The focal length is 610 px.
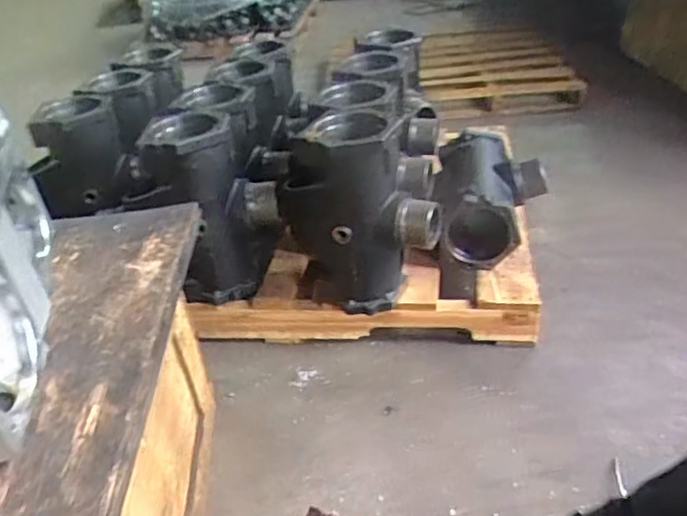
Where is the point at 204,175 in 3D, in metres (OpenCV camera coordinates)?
(-0.294, -0.174, 1.301)

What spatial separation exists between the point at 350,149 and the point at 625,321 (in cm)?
79.4

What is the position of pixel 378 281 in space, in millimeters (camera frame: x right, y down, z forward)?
(83, 57, 1461)

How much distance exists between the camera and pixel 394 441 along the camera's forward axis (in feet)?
4.044

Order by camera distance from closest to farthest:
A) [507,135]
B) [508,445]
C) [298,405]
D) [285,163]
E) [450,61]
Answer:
[508,445]
[298,405]
[285,163]
[507,135]
[450,61]

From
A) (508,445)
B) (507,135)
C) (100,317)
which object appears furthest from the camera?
(507,135)

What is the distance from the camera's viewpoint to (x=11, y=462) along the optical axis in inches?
24.62

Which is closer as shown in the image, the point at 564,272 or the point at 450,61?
the point at 564,272

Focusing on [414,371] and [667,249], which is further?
[667,249]

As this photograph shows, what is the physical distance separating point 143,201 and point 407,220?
59.1 cm

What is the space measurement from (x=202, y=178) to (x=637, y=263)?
44.40 inches

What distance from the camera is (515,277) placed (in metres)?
1.391

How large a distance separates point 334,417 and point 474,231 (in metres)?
0.550

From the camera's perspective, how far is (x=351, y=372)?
1409mm

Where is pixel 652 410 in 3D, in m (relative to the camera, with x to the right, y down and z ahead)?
(0.606, 0.299, 1.202)

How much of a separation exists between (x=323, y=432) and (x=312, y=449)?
0.051m

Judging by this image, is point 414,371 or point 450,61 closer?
point 414,371

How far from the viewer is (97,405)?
686 mm

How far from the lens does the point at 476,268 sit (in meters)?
1.435

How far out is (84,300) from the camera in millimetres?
880

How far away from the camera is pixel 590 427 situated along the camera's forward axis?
118.7 cm

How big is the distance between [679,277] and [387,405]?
2.700 ft

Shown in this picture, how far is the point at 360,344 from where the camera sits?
4.797 ft
